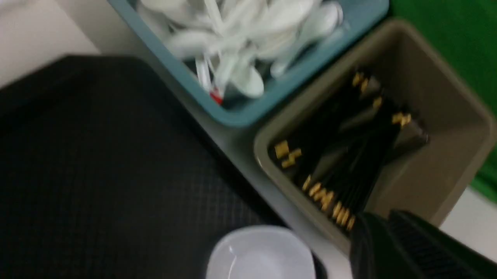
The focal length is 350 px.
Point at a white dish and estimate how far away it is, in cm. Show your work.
Pixel: (261, 252)
Opposite edges: (212, 252), (310, 252)
Size in pixels = 310 - 212 = 98 px
Actual size: about 11.2 cm
Distance from the camera = focal length * actual size / size in pixels = 350 * 11.2 / 98 = 40.0 cm
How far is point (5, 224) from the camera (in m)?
0.342
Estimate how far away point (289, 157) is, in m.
0.450
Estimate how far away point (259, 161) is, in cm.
34.9
